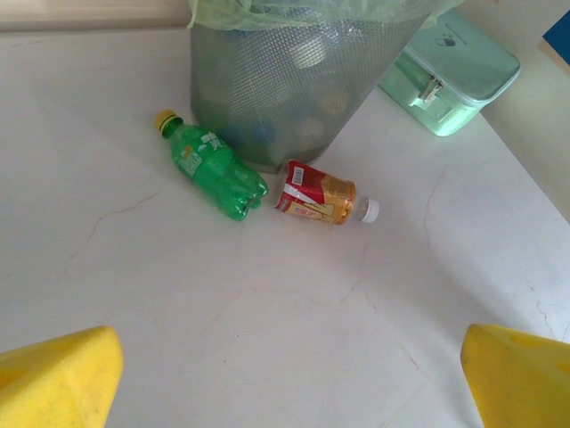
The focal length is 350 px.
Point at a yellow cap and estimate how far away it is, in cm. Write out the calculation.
Pixel: (165, 119)
Edge pixels: (156, 126), (172, 111)
Size in pixels = √((172 - 156)² + (126 - 111)²) = 22 px
Physical size ≈ 2.7 cm
Distance from the camera = focal length × physical size / size in pixels = 350 × 2.7 / 22 = 43.0 cm
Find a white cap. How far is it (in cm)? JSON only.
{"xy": [371, 211], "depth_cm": 44.3}
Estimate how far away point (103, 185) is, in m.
0.401
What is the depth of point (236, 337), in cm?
36.5
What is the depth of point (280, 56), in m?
0.306
